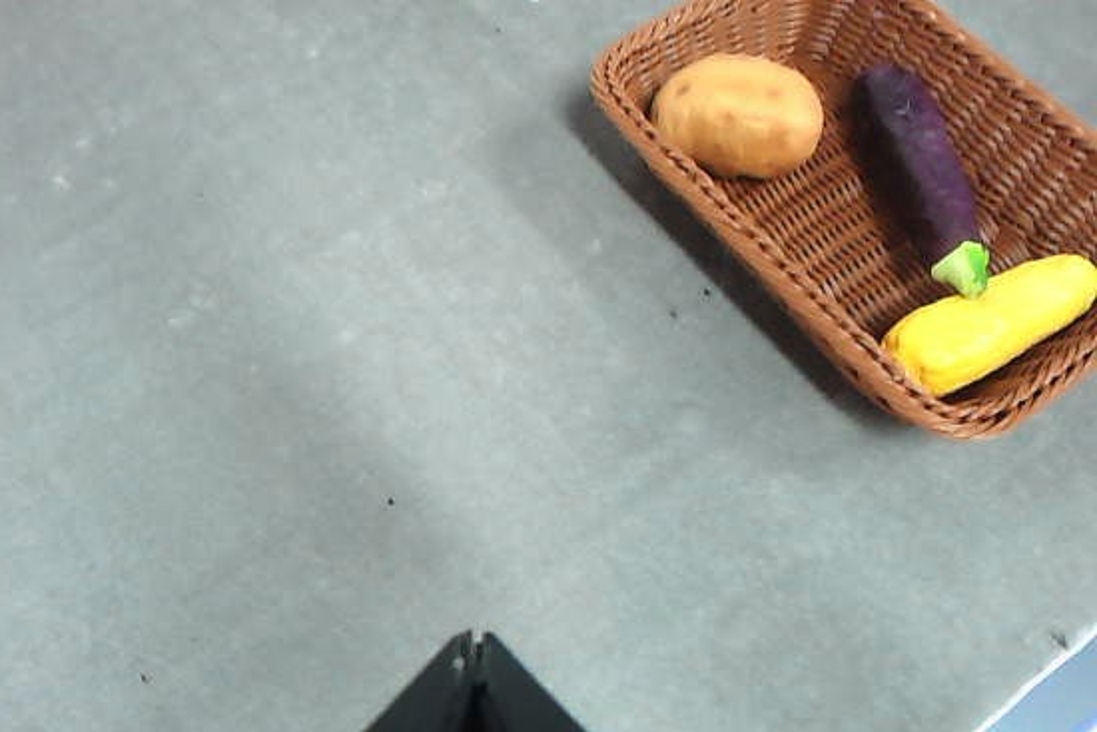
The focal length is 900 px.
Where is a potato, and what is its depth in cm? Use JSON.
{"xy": [740, 114], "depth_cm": 49.2}
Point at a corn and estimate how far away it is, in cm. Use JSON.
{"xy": [990, 324], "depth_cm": 44.0}
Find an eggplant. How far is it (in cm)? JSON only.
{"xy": [922, 170], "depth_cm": 48.7}
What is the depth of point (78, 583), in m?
0.462
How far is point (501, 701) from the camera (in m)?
0.106
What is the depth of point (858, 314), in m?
0.491
